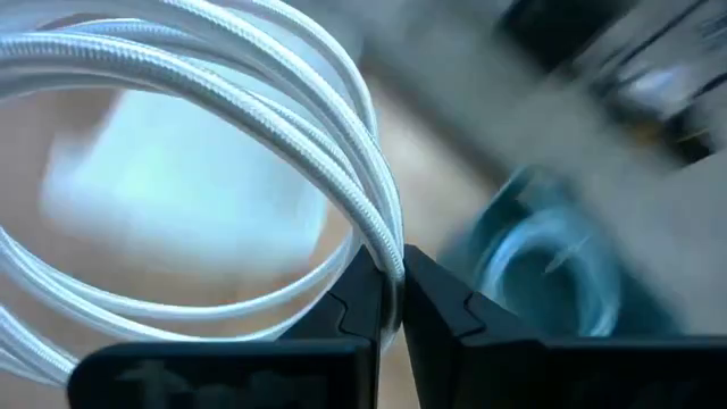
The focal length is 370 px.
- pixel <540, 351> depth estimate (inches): 1.6
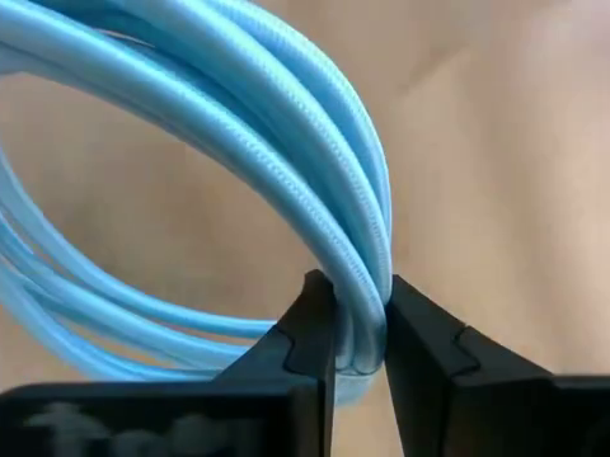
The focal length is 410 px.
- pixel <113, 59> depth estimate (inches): 2.5
